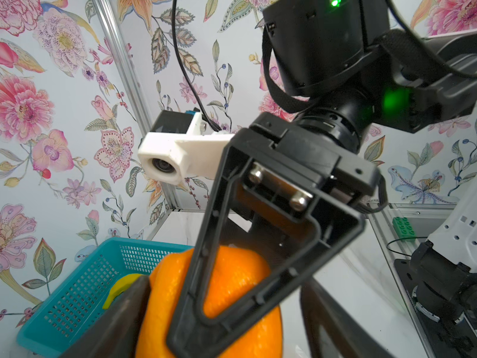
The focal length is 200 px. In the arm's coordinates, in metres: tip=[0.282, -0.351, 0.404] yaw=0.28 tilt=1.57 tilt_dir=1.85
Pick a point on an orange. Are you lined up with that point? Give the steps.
Orange: at (227, 286)
Where the gripper would land, going straight down: (224, 290)
Error right in the picture ≈ 0.004 m
Error up in the picture ≈ -0.006 m
Picture right, in the arm's axes = (cos(yaw), sin(yaw)) = (cos(0.28), sin(0.28)) = (0.961, 0.276)
Picture up, in the arm's axes = (-sin(yaw), cos(yaw)) = (-0.276, 0.961)
Move = error right * picture right + error up * picture up = 0.004 * (0.961, 0.276) + (-0.006) * (-0.276, 0.961) = (0.005, -0.005) m
New position = tip + move = (0.282, -0.351) + (0.005, -0.005) = (0.287, -0.356) m
Length of the move = sqrt(0.005^2 + (-0.005)^2) = 0.007 m
Lined up (within 0.02 m)? 0.007 < 0.02, so yes
